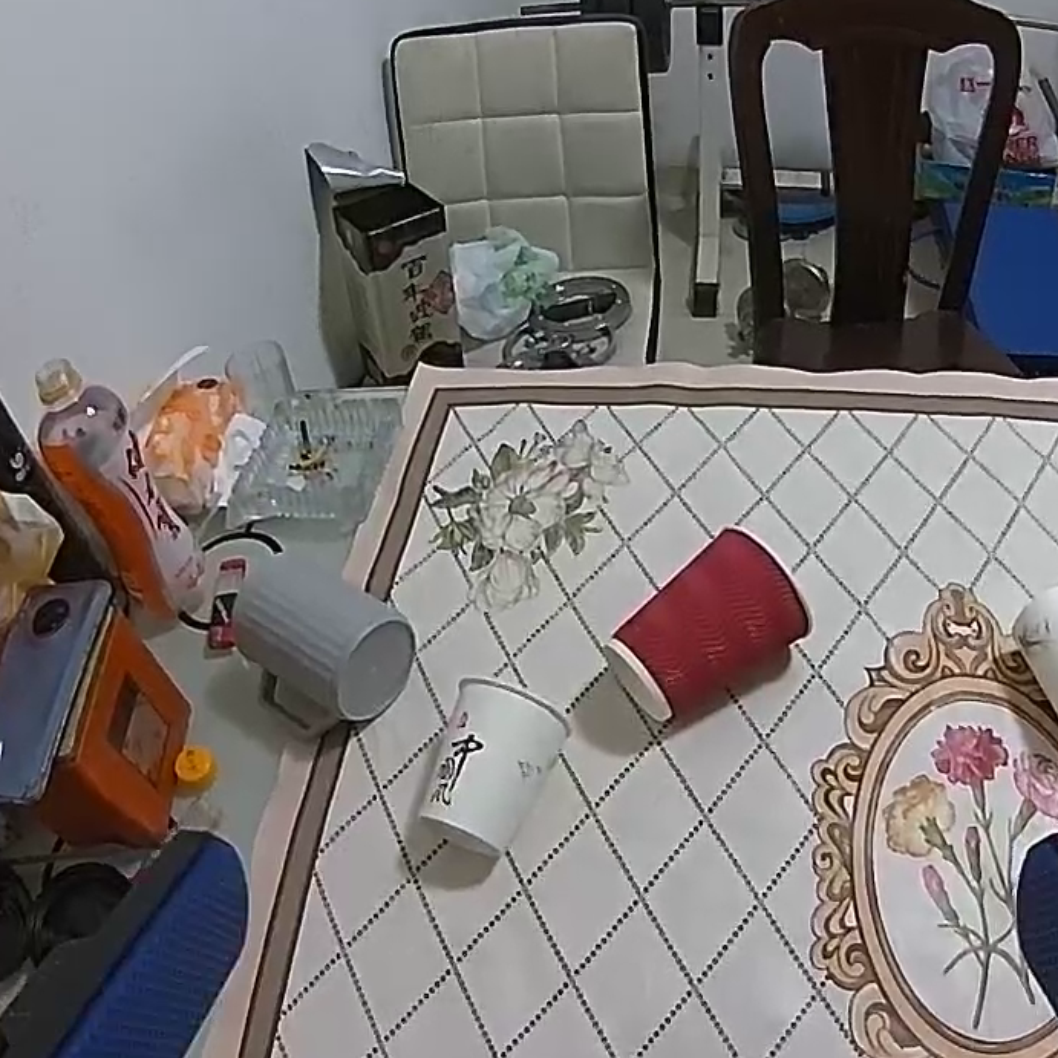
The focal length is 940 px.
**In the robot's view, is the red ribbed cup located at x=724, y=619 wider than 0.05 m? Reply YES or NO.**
YES.

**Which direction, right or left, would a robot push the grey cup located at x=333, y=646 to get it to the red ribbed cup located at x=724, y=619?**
right

